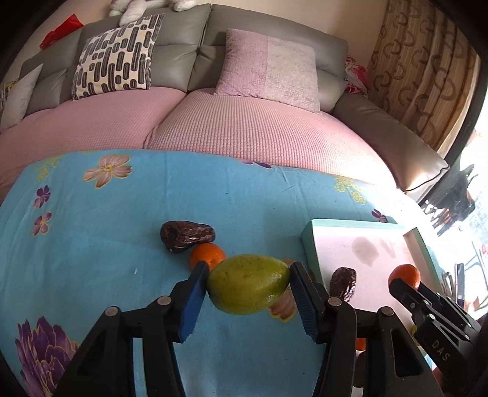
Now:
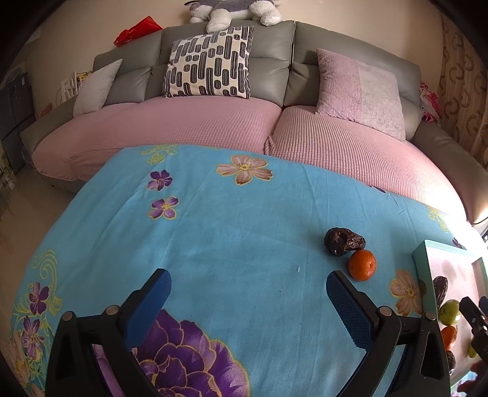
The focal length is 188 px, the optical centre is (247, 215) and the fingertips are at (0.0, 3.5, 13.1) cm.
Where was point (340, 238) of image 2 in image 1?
[170, 234]
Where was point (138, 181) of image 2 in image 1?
[28, 201]
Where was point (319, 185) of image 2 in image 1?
[178, 173]
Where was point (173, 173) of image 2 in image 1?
[52, 187]
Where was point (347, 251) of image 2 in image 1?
[185, 247]
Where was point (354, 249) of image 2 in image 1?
[193, 244]
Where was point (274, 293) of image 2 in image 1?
[112, 298]
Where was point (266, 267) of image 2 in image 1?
[107, 272]
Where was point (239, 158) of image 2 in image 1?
[106, 159]
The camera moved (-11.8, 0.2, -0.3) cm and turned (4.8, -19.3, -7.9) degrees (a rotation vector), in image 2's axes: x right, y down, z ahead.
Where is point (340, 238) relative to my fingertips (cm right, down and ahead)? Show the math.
In image 1: (170, 234)
Lens distortion: too large to triangulate
Depth ≈ 18.6 cm
Right of the camera ≈ 10.1 cm
Down from the camera ≈ 2.6 cm
Offset = (right, down, depth) - fingertips = (10.1, 2.6, 18.6) - (0.0, 3.5, 13.1) = (10.1, -0.9, 5.5) cm
Would the fingertips close on that exact spot? no
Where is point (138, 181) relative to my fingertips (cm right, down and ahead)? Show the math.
In image 1: (28, 201)
Lens distortion: too large to triangulate
Depth ≈ 26.1 cm
Right of the camera ≈ -17.5 cm
Down from the camera ≈ -5.4 cm
Offset = (right, down, depth) - fingertips = (-17.5, -5.4, 26.1) - (0.0, 3.5, 13.1) = (-17.5, -8.9, 13.0) cm
Would the fingertips close on that exact spot? no
